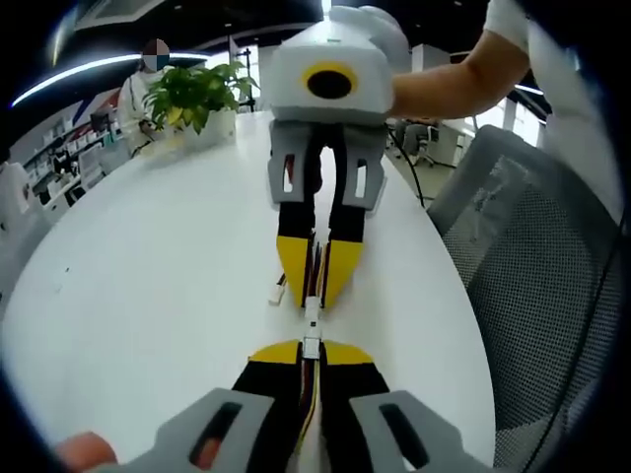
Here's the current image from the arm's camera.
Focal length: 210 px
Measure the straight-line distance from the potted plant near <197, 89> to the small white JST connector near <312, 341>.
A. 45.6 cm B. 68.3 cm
B

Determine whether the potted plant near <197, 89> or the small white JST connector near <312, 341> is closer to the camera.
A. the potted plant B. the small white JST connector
B

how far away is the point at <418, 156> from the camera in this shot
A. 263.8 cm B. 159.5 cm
A

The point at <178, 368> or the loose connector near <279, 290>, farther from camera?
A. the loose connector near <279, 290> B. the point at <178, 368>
A

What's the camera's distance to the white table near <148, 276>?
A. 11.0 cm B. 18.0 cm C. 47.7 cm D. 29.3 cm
B

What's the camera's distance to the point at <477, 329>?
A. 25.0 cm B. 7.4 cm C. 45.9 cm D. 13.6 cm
D

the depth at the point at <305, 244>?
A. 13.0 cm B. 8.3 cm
A

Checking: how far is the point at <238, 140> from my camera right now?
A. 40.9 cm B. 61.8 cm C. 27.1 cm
B

